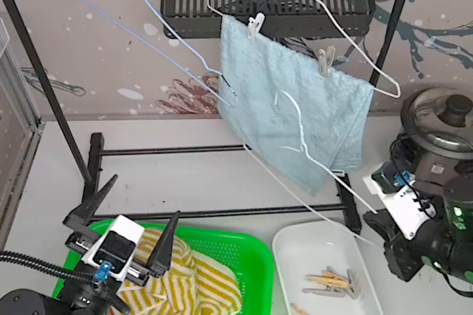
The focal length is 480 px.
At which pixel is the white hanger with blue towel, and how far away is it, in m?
(397, 93), 0.732 m
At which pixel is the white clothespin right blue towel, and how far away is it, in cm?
(325, 60), 76.3 cm
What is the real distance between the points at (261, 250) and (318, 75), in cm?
34.0
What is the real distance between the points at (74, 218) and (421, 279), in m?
0.71
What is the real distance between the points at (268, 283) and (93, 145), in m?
0.57
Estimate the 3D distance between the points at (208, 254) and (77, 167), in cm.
34.7
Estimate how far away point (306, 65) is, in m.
0.81
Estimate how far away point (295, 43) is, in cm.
114.5
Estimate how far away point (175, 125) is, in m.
1.28
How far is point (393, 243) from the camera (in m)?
0.57
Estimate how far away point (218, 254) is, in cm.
93.4
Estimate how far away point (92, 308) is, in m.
0.54
